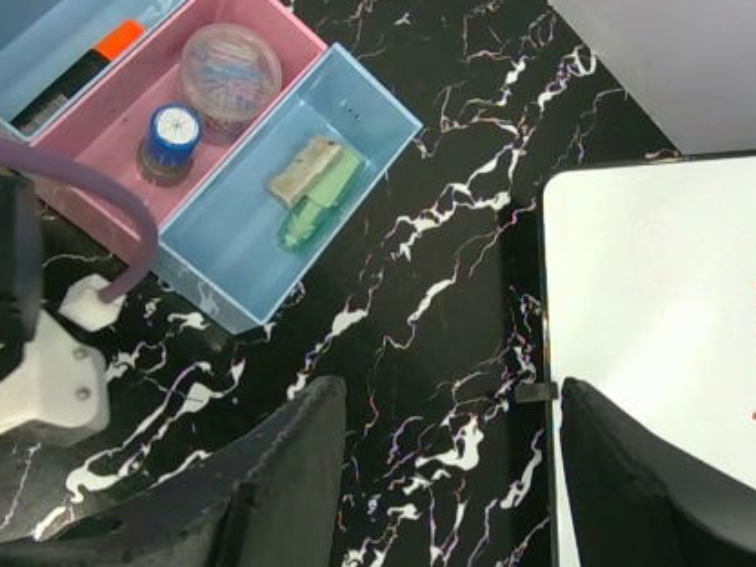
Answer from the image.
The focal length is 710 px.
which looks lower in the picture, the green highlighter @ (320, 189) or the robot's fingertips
the robot's fingertips
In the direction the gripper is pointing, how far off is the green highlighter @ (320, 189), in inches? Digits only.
11.3
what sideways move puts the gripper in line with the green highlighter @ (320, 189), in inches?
left by 3.5
